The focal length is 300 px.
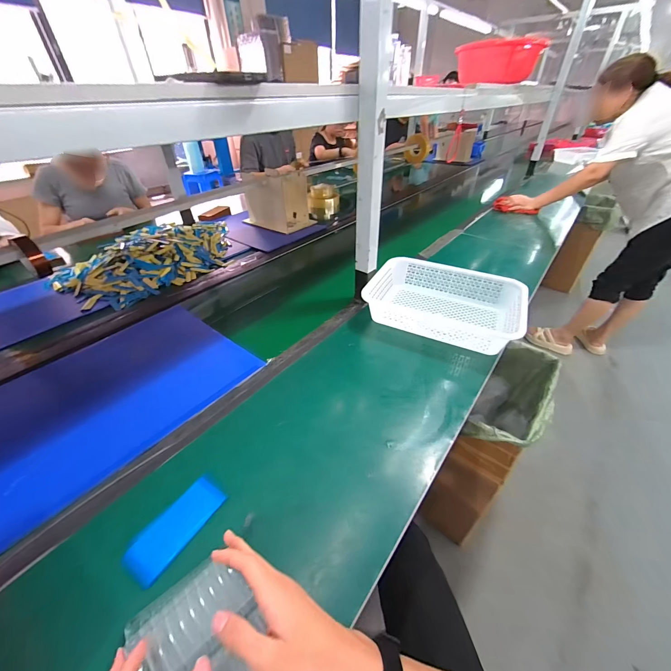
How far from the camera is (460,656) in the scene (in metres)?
0.47

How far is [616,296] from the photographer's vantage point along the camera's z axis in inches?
63.93

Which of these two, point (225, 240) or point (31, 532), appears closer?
point (31, 532)

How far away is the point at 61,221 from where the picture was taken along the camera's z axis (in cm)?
132.2

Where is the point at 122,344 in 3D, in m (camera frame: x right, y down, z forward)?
(-0.490, 0.020, 0.687)

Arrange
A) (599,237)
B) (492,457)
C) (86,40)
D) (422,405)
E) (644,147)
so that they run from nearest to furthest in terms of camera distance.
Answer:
1. (422,405)
2. (492,457)
3. (86,40)
4. (644,147)
5. (599,237)

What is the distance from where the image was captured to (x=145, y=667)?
0.961ft

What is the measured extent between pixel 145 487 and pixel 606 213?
2752mm

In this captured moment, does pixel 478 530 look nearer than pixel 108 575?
No

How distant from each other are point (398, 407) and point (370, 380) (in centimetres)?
9.1

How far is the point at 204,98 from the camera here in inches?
14.86

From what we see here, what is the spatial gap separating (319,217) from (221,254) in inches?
28.28

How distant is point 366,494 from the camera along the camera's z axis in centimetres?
44.8

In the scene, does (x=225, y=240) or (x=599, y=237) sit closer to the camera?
(x=225, y=240)

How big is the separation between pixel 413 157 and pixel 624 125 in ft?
4.05

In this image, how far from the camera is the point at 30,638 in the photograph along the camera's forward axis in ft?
1.05

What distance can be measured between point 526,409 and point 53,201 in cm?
201.8

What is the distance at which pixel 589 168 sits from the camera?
4.285 feet

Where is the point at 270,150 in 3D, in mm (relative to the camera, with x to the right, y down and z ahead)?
(-441, -1252, 2031)

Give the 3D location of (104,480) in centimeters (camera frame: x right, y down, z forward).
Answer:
(-35.3, 22.1, 45.7)

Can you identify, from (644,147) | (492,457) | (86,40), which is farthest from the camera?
(644,147)

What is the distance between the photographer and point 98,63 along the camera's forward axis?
923mm

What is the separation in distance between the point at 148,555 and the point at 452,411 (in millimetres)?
515
